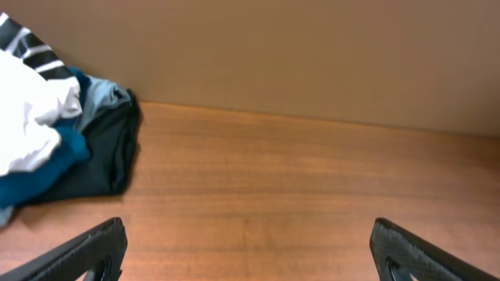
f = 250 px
Distance from the end of the fingers to the black garment seen at (98, 178), please. (in inches)
12.9
The white garment seen at (32, 106) on the left side of the tool?
yes
